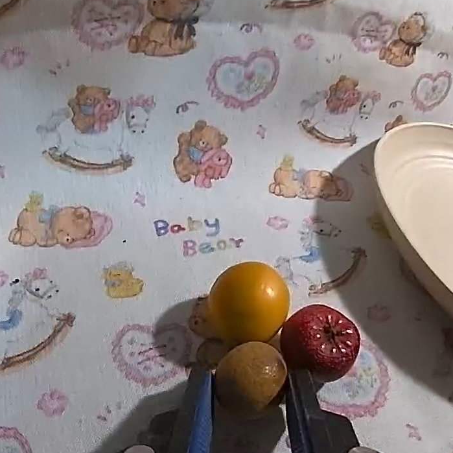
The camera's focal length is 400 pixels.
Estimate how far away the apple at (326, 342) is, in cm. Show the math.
Real size ~ 2.8 cm
Edge pixels: (282, 327), (358, 354)
Apparent size = sqrt((358 - 282)**2 + (354 - 327)**2) = 81 px
Depth = focal length * real size / apparent size = 400 * 2.8 / 81 = 13.8 cm
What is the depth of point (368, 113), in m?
0.219
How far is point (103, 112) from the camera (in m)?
0.160
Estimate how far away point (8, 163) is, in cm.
15.4
